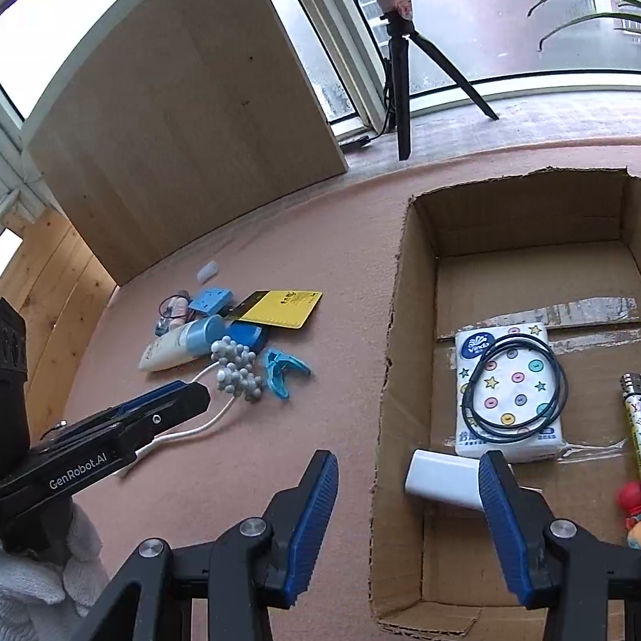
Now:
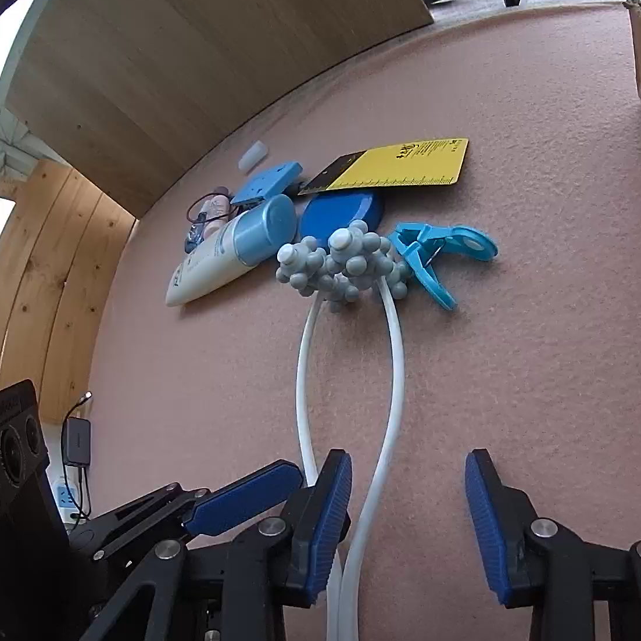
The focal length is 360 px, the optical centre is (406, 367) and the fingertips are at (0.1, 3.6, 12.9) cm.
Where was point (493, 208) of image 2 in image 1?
[319, 343]
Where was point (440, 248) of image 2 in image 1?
[285, 366]
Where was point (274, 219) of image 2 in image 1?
[210, 330]
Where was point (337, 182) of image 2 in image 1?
[246, 314]
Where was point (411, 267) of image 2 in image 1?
[266, 378]
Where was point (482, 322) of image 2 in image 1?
[297, 407]
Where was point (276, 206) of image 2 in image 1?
[213, 322]
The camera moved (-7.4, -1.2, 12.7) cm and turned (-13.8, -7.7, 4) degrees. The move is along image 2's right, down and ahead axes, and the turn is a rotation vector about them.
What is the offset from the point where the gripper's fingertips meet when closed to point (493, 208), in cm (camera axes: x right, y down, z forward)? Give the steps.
In image 1: (319, 343)
Lens distortion: too large to triangulate
Estimated depth: about 14.6 cm
Right of the camera: about 3.9 cm
Down from the camera: about -7.1 cm
Offset = (right, down, depth) - fingertips = (3.9, -7.1, 14.6) - (0.1, 3.6, 12.9) = (3.8, -10.7, 1.7) cm
Would the fingertips close on that exact spot? no
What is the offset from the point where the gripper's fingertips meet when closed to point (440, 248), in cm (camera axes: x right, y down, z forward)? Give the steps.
In image 1: (285, 366)
Lens distortion: too large to triangulate
Estimated depth: about 14.4 cm
Right of the camera: about 1.4 cm
Down from the camera: about -5.0 cm
Offset = (right, down, depth) - fingertips = (1.4, -5.0, 14.4) - (0.1, 3.6, 12.9) = (1.3, -8.6, 1.5) cm
Would the fingertips close on that exact spot? no
